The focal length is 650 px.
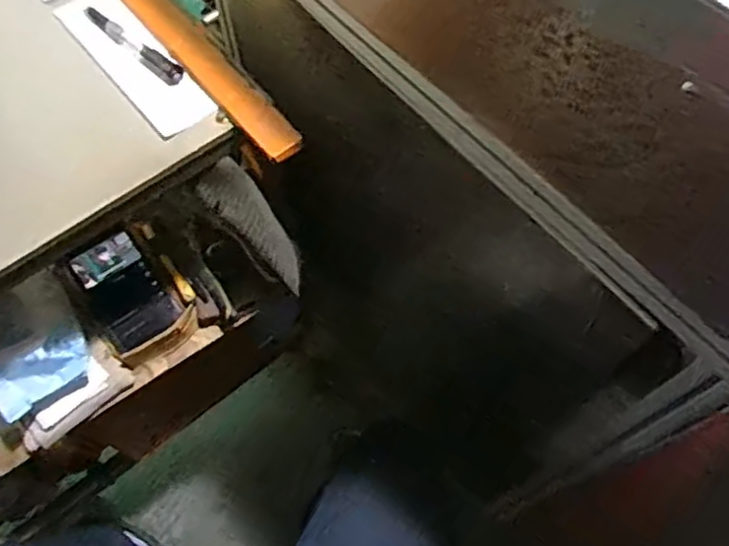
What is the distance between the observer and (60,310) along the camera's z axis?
0.699 m

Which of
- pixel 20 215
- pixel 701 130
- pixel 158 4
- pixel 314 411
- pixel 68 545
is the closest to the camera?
pixel 701 130

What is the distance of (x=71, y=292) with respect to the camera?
0.707m

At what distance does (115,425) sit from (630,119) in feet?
2.774

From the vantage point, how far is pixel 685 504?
559 millimetres

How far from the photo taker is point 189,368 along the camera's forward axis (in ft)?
3.179

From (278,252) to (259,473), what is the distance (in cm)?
61.0

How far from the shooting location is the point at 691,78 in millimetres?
297

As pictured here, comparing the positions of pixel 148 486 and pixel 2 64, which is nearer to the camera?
pixel 2 64

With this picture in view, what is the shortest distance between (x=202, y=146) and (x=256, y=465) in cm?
79.1

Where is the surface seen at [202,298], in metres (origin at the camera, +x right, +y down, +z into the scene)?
(-0.185, 0.029, 0.735)

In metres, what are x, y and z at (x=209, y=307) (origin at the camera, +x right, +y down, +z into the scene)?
(-0.178, 0.039, 0.739)

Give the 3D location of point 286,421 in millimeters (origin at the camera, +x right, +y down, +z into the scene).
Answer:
(-146, 276, 1205)

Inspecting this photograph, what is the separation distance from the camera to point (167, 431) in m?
0.989

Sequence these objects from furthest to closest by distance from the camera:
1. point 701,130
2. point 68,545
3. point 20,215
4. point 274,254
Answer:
point 68,545
point 274,254
point 20,215
point 701,130

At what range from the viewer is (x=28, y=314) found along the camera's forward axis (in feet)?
2.292

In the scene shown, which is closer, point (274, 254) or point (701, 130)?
point (701, 130)

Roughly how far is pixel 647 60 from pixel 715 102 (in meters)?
0.037

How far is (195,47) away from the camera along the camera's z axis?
1.913ft

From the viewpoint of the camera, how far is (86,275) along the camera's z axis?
2.330 ft

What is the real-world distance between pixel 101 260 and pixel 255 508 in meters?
0.641

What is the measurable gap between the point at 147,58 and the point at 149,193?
0.135 metres

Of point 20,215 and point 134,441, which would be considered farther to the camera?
point 134,441
